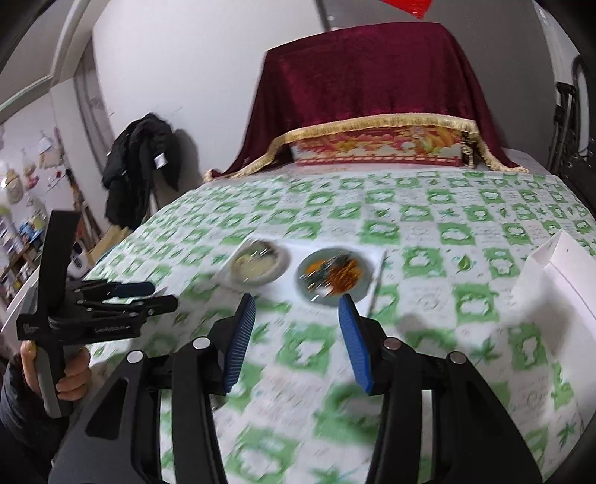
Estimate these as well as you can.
pixel column 370, row 81 distance from viewpoint - 13.8 inches
depth excess of pixel column 235, row 127 over pixel column 287, row 137 - 11.9 inches
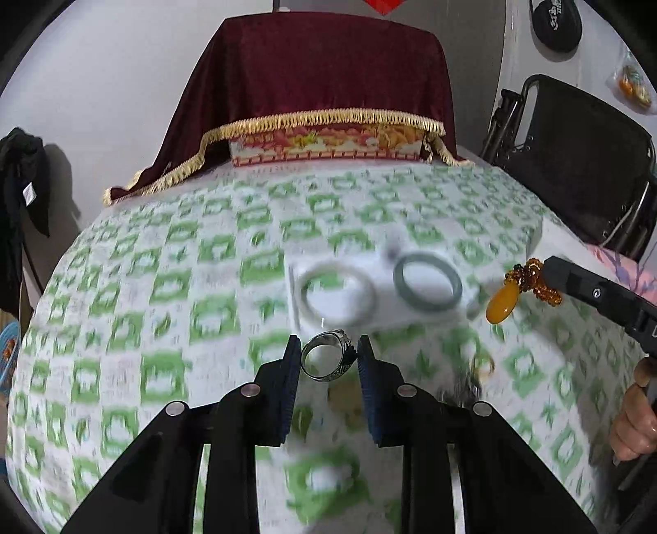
pixel column 390, row 284 distance from viewpoint - 9.0 inches
depth excess of pixel column 407, row 84 over pixel column 531, row 315 - 6.1 inches
